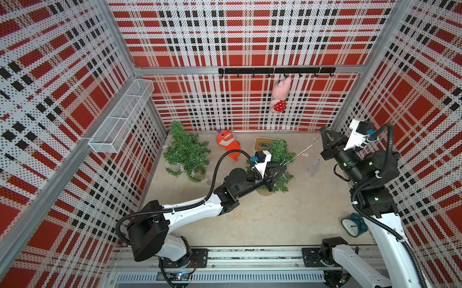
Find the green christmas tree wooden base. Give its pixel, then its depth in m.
(184, 144), 0.768 m
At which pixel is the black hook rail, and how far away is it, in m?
(315, 70), 0.900 m
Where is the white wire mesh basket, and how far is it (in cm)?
(137, 96), 79.1 cm
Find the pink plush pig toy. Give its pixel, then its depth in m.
(281, 90), 0.925 m
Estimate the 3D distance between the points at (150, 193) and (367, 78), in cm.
130.7
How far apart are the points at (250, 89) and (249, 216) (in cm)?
70.4
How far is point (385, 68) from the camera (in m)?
0.818
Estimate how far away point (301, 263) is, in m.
0.738
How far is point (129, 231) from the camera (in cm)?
45.7
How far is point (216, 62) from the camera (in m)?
0.902
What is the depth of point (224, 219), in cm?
85.9
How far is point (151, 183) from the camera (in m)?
0.984
